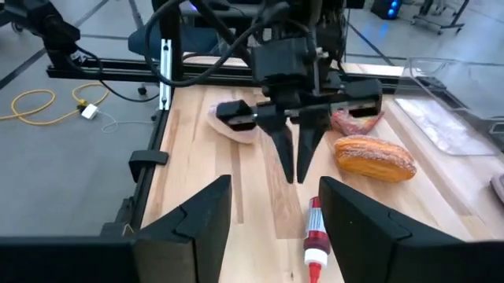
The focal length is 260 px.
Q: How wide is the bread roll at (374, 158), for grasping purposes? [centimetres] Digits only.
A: 6.8
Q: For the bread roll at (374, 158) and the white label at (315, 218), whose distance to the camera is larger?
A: bread roll
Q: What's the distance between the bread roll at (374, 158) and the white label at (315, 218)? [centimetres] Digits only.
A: 15.6
